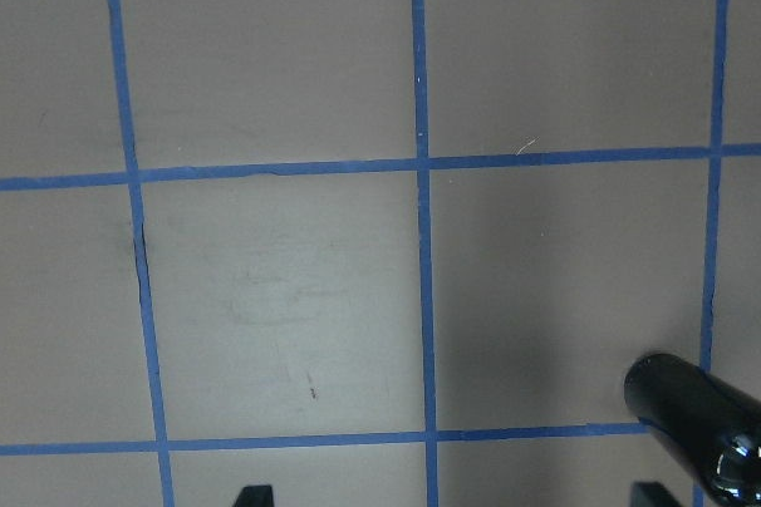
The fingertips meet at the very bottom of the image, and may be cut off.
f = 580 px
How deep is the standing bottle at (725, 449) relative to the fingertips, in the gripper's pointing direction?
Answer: 7.4 in
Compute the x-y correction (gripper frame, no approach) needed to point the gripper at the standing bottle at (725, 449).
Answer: right by 7.3 in and down by 2.4 in
